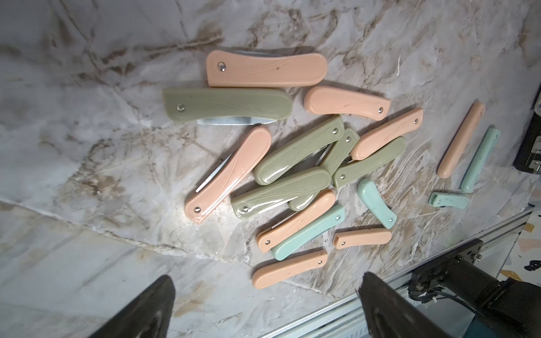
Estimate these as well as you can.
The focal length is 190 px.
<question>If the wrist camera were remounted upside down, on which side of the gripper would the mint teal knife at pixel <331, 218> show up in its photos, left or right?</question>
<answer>Left</answer>
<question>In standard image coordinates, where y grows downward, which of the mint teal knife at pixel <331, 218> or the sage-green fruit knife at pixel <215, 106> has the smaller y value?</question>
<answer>The sage-green fruit knife</answer>
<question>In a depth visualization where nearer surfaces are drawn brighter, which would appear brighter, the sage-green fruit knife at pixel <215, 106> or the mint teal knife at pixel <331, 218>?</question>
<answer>The sage-green fruit knife</answer>
